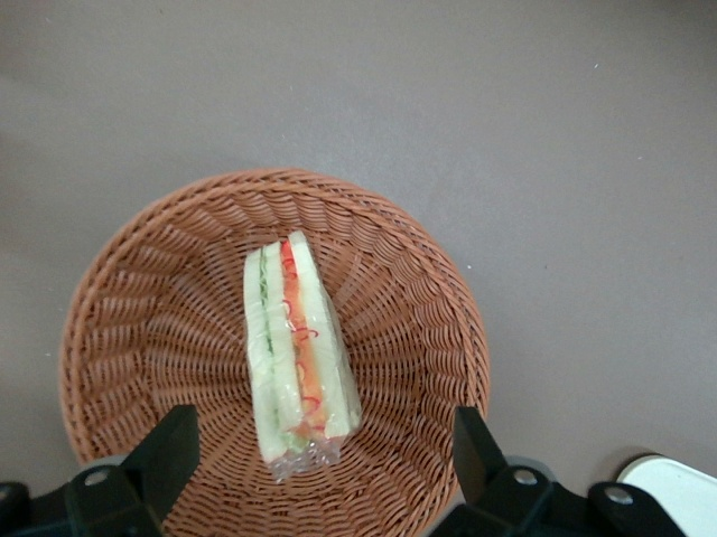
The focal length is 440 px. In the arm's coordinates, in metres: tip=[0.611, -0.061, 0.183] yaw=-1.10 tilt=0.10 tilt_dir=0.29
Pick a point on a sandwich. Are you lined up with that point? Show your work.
Sandwich: at (292, 348)
Going straight down, the gripper lands at: (336, 357)
Gap right in the image ≈ -0.025 m
Gap up in the image ≈ 0.005 m
Image right, in the arm's axes = (cos(yaw), sin(yaw)) = (cos(-1.10), sin(-1.10)) = (0.454, -0.891)
Image up, in the arm's axes = (-sin(yaw), cos(yaw)) = (0.891, 0.454)
Move = gap right * image right + gap up * image up = -0.025 * (0.454, -0.891) + 0.005 * (0.891, 0.454) = (-0.007, 0.025) m
Target = tip + move = (0.611, -0.061) + (-0.007, 0.025) = (0.604, -0.036) m
Length of the move = sqrt((-0.007)^2 + 0.025^2) = 0.026 m
Lined up (within 0.02 m)? 0.026 >= 0.02, so no
